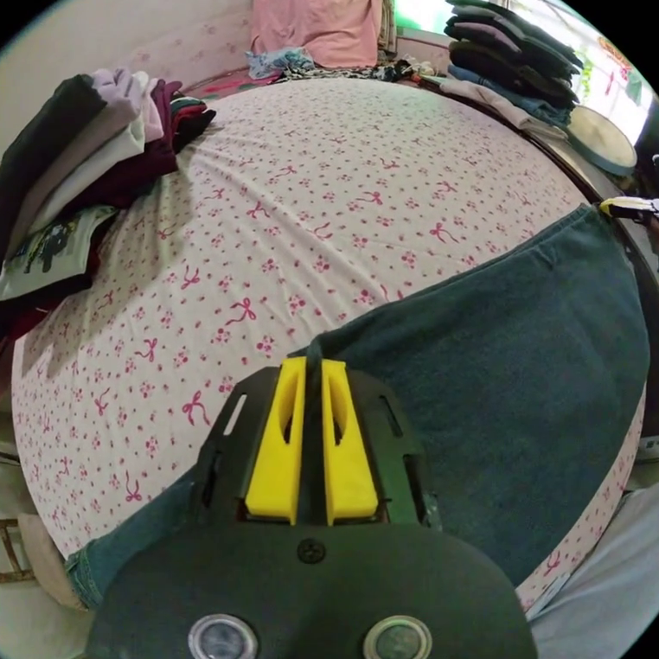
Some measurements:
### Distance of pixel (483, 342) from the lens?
roughly 0.210 m

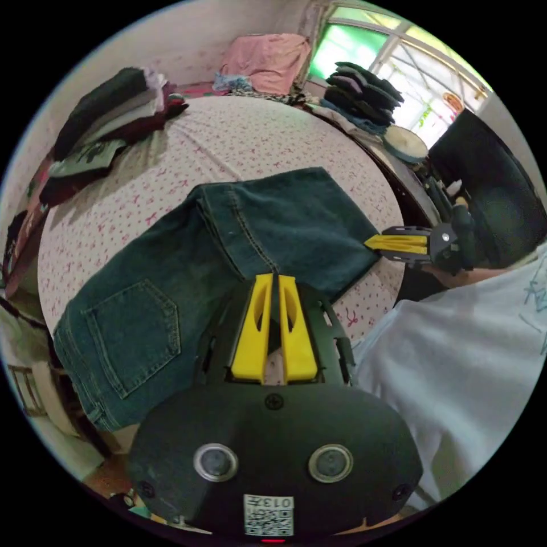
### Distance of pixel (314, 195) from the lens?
roughly 0.352 m

